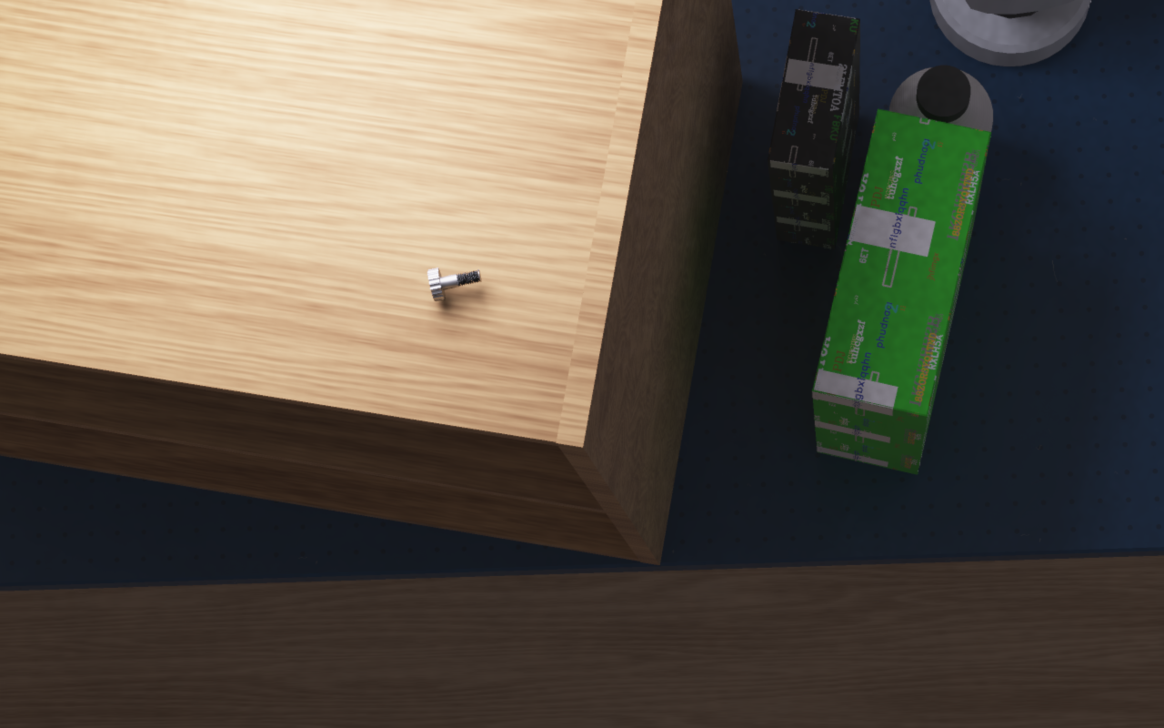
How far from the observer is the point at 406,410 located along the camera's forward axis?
3.697 ft

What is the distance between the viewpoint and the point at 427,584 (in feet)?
7.536

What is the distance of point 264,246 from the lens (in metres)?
1.148

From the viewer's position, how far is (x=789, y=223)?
1546 millimetres

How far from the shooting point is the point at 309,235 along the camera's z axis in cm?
114.7

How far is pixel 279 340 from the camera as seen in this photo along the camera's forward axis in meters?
1.139

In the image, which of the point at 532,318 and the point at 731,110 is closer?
the point at 532,318

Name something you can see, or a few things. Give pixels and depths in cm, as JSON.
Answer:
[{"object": "box", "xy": [898, 289], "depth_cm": 136.7}]

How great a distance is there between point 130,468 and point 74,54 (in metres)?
0.474

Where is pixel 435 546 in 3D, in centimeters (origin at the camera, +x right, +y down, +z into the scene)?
(-9.1, 11.3, 158.1)

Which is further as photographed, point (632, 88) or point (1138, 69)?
point (1138, 69)

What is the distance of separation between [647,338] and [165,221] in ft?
0.883

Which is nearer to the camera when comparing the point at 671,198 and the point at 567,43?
the point at 567,43

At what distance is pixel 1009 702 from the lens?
2225mm

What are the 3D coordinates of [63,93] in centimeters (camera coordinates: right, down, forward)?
(-23.7, -12.4, 117.2)

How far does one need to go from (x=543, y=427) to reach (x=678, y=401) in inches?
16.16

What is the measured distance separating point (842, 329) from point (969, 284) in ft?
0.775

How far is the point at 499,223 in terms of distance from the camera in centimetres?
113.9
